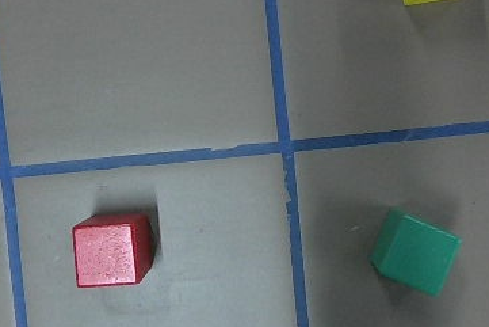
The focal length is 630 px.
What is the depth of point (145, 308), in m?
0.536
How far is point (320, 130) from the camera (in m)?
0.526
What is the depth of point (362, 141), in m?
0.526
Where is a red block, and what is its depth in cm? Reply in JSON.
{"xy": [114, 244], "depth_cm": 48.2}
